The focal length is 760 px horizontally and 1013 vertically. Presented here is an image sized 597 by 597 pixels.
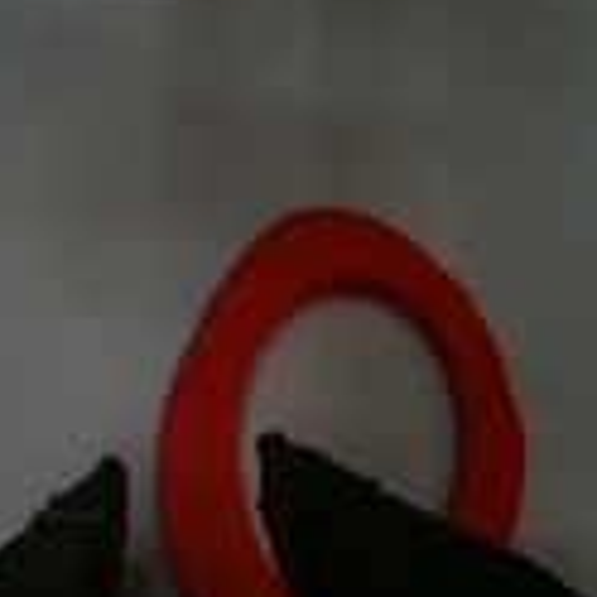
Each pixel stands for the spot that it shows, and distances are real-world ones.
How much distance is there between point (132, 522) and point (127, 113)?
0.077 m

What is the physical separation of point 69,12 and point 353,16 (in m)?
0.075

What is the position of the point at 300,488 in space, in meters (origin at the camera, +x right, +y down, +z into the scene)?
(0.000, 0.023, 0.121)

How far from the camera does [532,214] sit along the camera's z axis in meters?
0.199

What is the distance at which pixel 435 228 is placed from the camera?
192 mm

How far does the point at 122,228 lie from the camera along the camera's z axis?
6.95 inches

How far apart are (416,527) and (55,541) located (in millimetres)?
50

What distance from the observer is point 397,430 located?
174mm

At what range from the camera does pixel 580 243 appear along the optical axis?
0.654ft

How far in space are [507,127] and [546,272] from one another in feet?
0.101

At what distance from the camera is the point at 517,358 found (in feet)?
0.609

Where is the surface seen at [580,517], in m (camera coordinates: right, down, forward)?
(0.063, 0.037, 0.177)

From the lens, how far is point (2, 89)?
0.596 feet

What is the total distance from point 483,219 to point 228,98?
0.067 meters

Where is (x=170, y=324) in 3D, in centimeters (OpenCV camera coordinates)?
(-2.9, 0.5, 17.1)

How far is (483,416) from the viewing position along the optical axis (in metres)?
0.173

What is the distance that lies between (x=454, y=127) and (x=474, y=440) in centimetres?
6.5

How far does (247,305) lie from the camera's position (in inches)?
6.64
